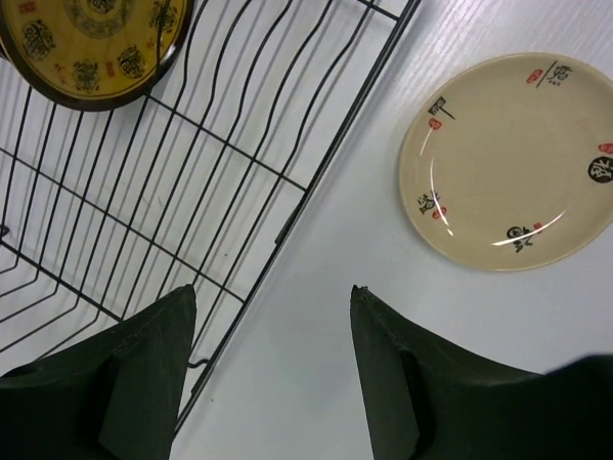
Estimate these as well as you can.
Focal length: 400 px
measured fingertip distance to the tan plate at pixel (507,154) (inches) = 9.2
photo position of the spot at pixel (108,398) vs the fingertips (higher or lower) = lower
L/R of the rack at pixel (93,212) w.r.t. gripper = left
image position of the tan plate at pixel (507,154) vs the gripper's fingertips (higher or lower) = higher
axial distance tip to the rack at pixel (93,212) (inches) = 8.0
